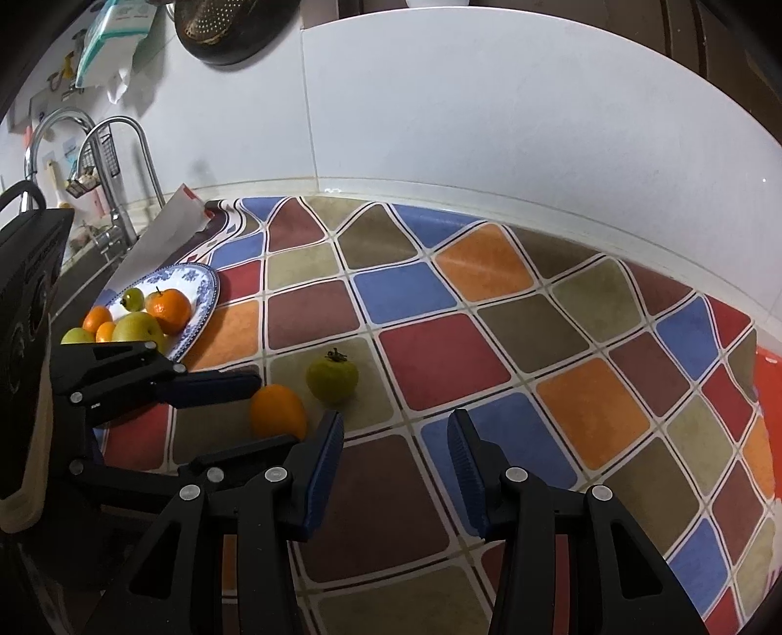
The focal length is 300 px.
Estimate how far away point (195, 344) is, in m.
0.207
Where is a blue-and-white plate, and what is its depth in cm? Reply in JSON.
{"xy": [196, 281], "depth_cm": 25.9}
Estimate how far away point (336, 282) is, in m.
0.254
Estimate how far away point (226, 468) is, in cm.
10.1
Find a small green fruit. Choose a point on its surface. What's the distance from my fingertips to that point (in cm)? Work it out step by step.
Where the fingertips would meet: pixel (398, 419), depth ≈ 12.9 cm
Small green fruit: pixel (332, 378), depth ≈ 15.7 cm
Forward = object depth − fingertip depth = 15.7 − 12.9 = 2.8 cm
Right of the fingertips ≈ -3.5 cm
Down from the fingertips ≈ -1.4 cm
Total distance = √(forward² + right² + down²) = √(2.8² + (-3.5)² + (-1.4)²) = 4.7 cm
